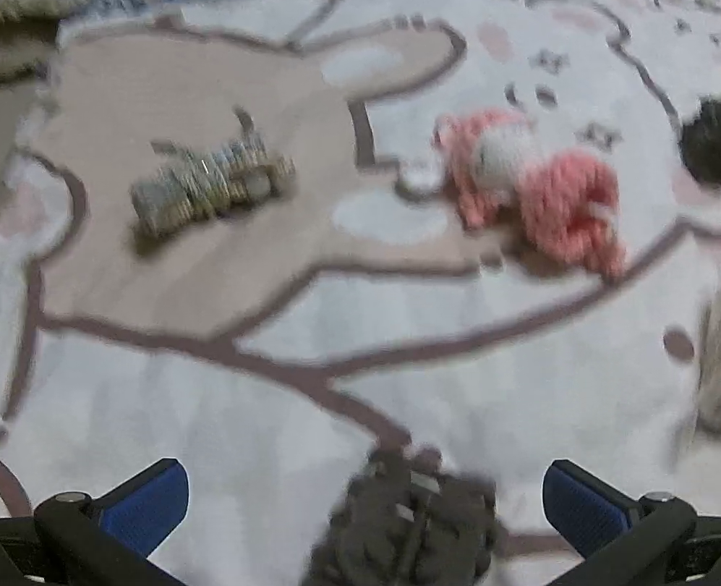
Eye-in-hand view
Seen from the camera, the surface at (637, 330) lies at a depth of 25.1cm.
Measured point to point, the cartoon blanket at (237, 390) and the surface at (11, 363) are 13.0cm apart.
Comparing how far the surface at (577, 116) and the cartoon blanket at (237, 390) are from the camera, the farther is the surface at (577, 116).
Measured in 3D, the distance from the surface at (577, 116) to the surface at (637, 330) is 18.3cm.
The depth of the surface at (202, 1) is 44.4cm.
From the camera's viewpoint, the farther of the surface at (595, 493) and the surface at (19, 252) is the surface at (19, 252).
